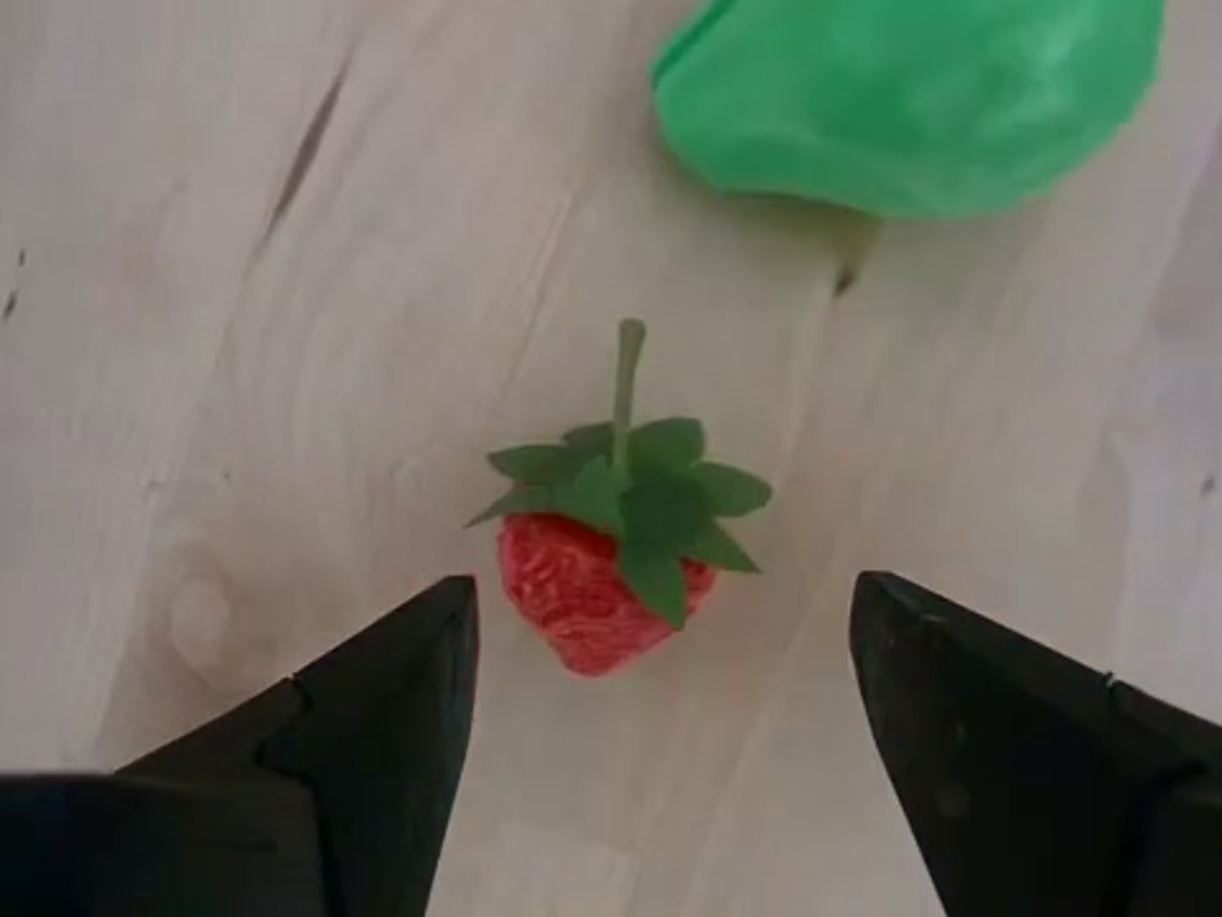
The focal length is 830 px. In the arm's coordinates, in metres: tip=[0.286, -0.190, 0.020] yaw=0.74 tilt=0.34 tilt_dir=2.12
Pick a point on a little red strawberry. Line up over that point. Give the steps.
Little red strawberry: pixel (609, 554)
Spot straight below the gripper: (646, 610)
Offset right in the picture ≈ -0.005 m
Offset up in the picture ≈ 0.008 m
Picture right, in the arm's axes = (cos(yaw), sin(yaw)) = (cos(0.74), sin(0.74)) = (0.738, 0.674)
Picture up, in the arm's axes = (-sin(yaw), cos(yaw)) = (-0.674, 0.738)
Move = offset right × picture right + offset up × picture up = -0.005 × (0.738, 0.674) + 0.008 × (-0.674, 0.738) = (-0.009, 0.003) m
Target = tip + move = (0.286, -0.190) + (-0.009, 0.003) = (0.277, -0.187) m
Distance to move = √((-0.009)² + 0.003²) = 0.009 m
Lined up already (within 0.02 m)? 0.009 < 0.02, so yes
